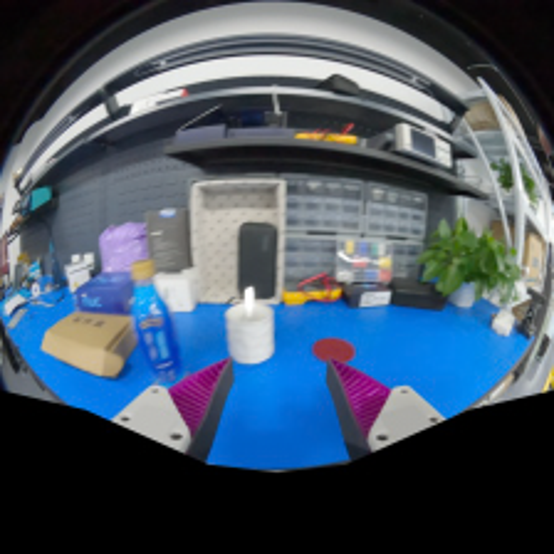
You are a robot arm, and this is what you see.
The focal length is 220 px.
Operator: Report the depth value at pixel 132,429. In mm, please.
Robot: Approx. 50 millimetres.
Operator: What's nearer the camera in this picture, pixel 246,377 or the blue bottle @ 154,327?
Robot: The blue bottle @ 154,327.
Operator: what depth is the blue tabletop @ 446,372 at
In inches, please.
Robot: Approx. 11.6 inches.
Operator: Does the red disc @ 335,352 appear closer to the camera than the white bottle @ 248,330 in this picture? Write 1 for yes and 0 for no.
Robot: 0
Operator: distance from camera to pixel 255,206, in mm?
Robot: Approx. 616 millimetres.
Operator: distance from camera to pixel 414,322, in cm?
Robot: Approx. 50.4 centimetres.
